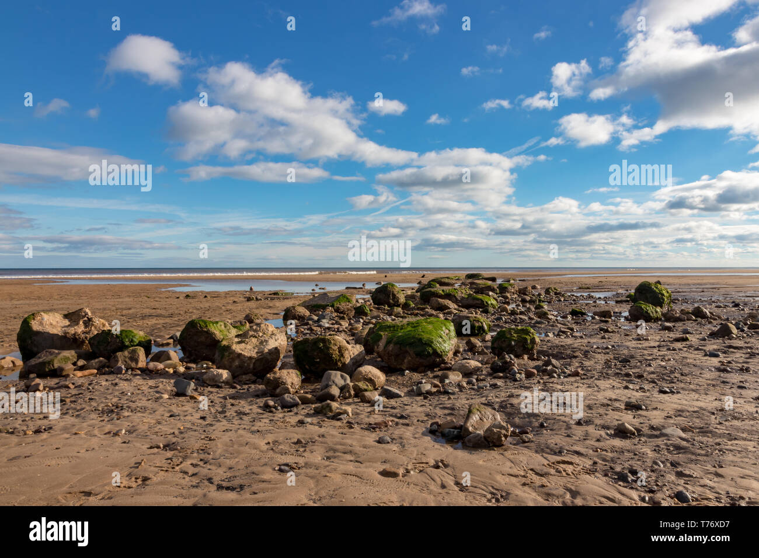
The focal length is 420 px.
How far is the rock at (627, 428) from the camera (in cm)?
494.9
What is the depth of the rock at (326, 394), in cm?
648.8
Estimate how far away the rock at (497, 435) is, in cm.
473.4
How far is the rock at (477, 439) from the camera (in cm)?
473.4
